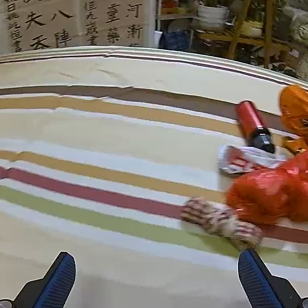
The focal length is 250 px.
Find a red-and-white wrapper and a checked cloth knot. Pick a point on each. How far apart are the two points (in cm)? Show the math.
Red-and-white wrapper: at (242, 163), depth: about 18.3 cm
Checked cloth knot: at (220, 223), depth: about 15.1 cm
Gap in the image plane: about 4.9 cm
Depth gap = 18.3 - 15.1 = 3.2 cm
Distance = sqrt(gap in the image plane^2 + depth gap^2) = sqrt(4.9^2 + 3.2^2) = 5.9 cm
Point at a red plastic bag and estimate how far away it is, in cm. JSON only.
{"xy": [279, 191], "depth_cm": 14.7}
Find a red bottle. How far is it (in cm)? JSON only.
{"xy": [253, 124], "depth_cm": 21.7}
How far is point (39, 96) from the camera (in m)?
0.275
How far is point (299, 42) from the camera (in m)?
1.233
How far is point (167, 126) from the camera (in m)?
0.234
